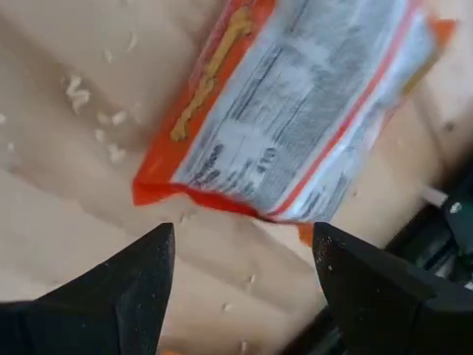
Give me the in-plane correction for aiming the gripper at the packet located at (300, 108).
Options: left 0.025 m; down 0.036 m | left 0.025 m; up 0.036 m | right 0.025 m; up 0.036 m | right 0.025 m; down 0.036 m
right 0.025 m; up 0.036 m
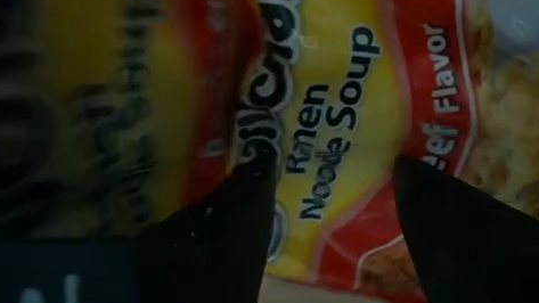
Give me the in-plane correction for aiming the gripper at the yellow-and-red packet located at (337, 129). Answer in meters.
Left 0.001 m; up 0.015 m
